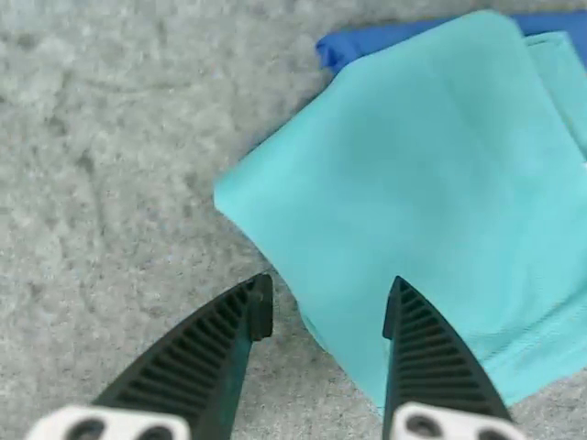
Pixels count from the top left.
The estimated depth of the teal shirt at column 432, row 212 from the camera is 189 mm.
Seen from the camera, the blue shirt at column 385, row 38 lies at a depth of 189 mm.
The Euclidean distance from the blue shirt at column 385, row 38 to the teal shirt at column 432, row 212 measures 82 mm.
